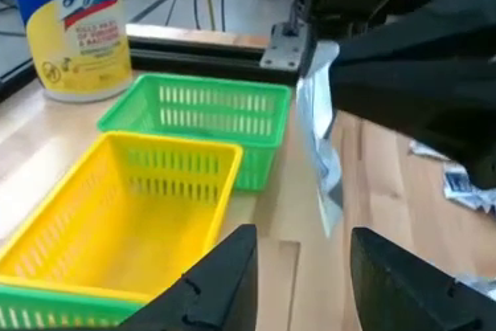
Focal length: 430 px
Input: What's the approach distance from the fingertips to the yellow bin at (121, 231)?
Output: Around 0.196 m to go.
Input: Which side would I find the yellow bin on relative to my fingers, left or right?
Output: Going by the photo, left.
